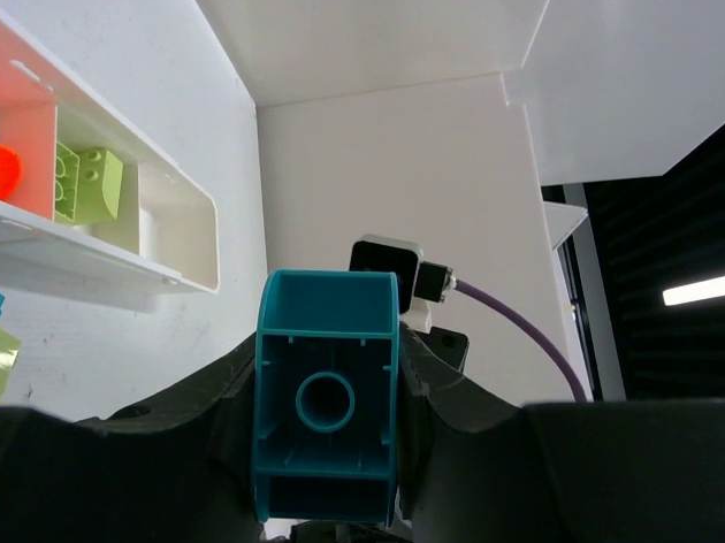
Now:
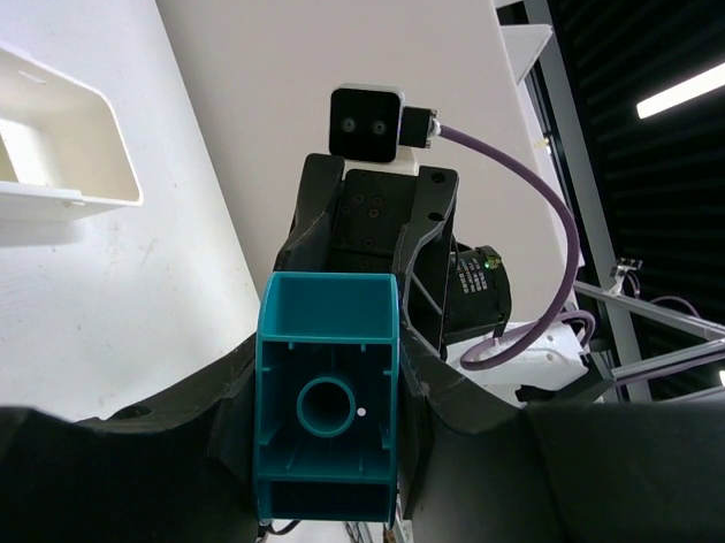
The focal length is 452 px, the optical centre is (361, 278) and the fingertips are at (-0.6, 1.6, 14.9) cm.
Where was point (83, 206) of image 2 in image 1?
[174, 284]
